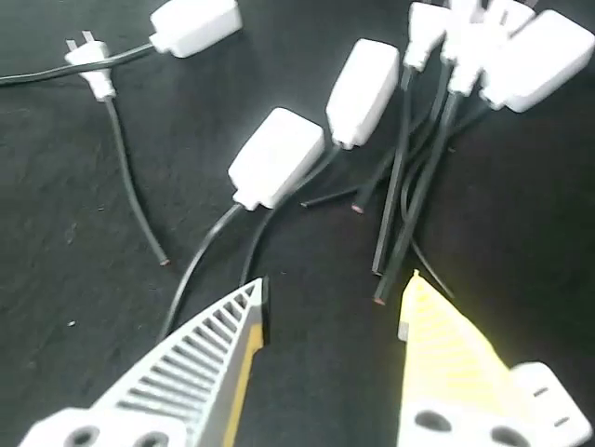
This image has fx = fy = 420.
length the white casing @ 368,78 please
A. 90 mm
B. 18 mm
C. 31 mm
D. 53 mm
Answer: D
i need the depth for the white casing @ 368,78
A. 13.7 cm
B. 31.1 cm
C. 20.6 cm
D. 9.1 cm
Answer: C
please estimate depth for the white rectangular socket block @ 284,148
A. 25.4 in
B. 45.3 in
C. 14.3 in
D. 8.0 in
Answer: D
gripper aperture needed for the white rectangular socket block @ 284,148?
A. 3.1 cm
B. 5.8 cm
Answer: A
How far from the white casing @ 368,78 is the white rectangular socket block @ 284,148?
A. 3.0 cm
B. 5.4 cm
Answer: B
